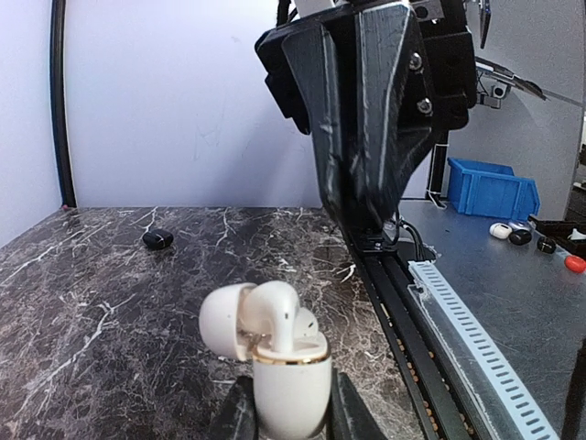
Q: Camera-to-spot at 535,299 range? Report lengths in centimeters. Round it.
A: 35
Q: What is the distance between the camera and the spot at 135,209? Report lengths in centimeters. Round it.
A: 69
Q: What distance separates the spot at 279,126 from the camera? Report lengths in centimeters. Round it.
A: 72
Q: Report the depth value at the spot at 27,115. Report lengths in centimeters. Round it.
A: 56
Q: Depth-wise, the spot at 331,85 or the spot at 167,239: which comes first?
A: spot at 331,85
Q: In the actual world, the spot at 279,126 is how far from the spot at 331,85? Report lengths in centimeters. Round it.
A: 65
